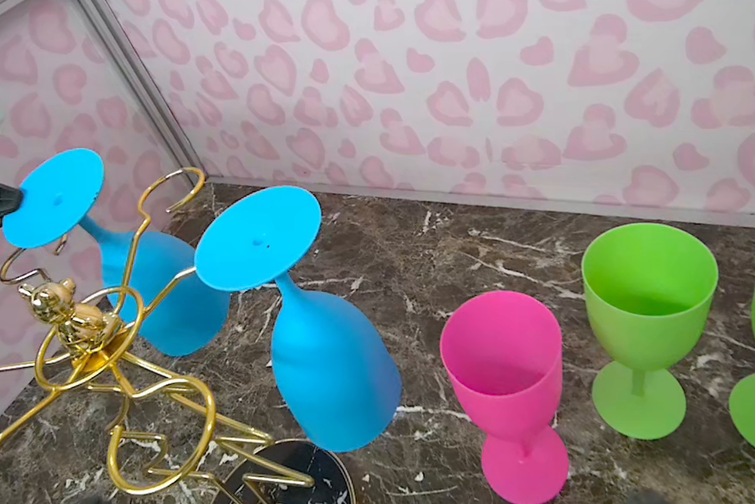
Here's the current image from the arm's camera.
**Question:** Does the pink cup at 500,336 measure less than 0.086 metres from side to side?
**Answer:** Yes.

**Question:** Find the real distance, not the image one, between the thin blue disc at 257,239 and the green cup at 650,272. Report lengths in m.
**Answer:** 0.303

